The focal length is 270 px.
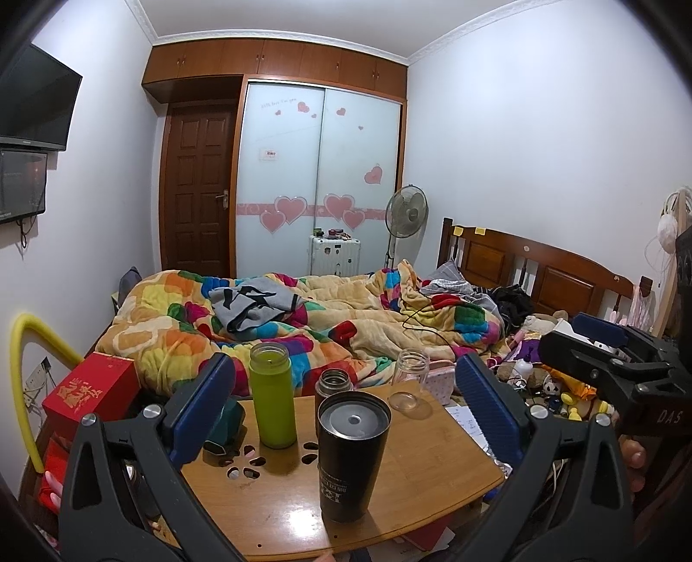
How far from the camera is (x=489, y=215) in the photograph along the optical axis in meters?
1.459

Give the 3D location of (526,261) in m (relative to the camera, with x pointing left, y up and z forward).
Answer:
(-0.990, 0.099, 1.219)

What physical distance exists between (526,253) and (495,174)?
21.29 inches

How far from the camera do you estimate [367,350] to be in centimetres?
83.4

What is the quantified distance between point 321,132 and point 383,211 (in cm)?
95.1

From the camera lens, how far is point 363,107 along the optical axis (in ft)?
6.883

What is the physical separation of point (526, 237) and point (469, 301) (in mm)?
600

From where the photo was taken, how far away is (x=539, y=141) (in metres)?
1.009

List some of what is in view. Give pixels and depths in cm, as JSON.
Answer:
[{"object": "green bottle", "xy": [272, 402], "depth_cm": 33.8}, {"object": "black tumbler", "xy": [353, 453], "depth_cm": 18.5}, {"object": "bamboo table", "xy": [432, 466], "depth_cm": 33.8}]

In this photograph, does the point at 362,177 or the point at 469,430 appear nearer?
the point at 469,430

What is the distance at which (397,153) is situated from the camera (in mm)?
2348

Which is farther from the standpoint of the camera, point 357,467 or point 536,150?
point 536,150

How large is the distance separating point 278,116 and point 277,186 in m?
0.650

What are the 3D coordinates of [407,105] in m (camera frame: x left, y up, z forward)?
(-0.608, 1.728, 2.188)

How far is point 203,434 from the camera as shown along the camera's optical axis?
0.264ft

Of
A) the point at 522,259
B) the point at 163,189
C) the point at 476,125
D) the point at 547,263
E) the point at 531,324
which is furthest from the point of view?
the point at 163,189

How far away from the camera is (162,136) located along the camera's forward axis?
2.028m

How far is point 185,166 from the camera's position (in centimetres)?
224.2
